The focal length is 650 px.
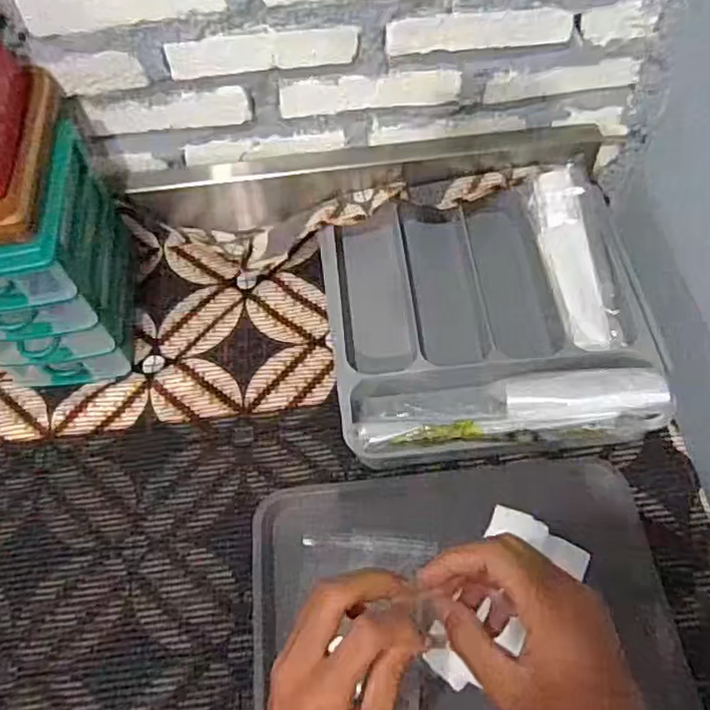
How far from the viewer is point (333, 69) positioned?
68.4 cm

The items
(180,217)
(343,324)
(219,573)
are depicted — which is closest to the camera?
(219,573)

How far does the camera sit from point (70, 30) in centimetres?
61.4

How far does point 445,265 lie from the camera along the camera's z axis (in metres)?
0.769

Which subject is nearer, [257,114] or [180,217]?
[257,114]

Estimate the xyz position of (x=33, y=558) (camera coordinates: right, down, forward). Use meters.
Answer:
(-0.312, 0.198, 0.627)

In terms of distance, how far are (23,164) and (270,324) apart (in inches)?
11.78

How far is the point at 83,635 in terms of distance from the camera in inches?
23.17

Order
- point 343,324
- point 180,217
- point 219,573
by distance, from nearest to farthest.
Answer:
point 219,573 < point 343,324 < point 180,217

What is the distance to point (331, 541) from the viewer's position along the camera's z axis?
0.613 metres

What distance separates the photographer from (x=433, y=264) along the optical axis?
2.532ft

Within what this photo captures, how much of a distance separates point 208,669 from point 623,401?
17.50 inches

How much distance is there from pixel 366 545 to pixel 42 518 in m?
0.327

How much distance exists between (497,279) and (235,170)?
13.25 inches

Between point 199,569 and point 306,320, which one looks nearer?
point 199,569

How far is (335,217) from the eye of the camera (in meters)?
0.764

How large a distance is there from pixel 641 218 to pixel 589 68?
0.210 m

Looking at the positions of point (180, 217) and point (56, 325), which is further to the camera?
point (180, 217)

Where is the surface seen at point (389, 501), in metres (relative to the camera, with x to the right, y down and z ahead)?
(0.034, 0.145, 0.641)

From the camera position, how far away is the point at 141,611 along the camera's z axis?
0.597 meters

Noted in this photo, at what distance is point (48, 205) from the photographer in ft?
1.916

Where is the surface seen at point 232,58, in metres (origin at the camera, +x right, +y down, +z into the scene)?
(-0.124, -0.301, 0.657)

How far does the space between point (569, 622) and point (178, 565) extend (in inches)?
16.86
